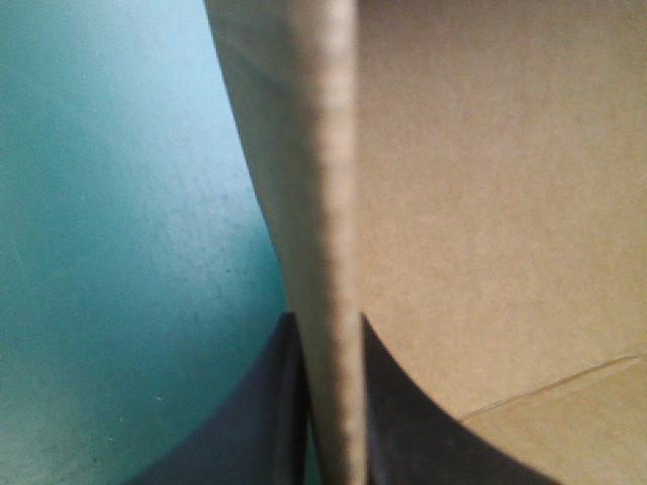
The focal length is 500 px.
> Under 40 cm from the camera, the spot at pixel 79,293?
yes
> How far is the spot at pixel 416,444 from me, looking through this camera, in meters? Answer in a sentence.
The camera sees the spot at pixel 416,444 at a depth of 0.067 m.
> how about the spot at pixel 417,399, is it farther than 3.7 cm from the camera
yes
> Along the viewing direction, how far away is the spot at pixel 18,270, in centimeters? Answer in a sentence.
The distance from the camera to the spot at pixel 18,270 is 26.9 cm.
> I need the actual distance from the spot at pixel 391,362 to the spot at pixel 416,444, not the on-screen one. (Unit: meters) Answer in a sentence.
The estimated distance from the spot at pixel 416,444 to the spot at pixel 391,362 is 0.025 m.
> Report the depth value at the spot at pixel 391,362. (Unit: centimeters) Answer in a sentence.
The spot at pixel 391,362 has a depth from the camera of 9.1 cm.
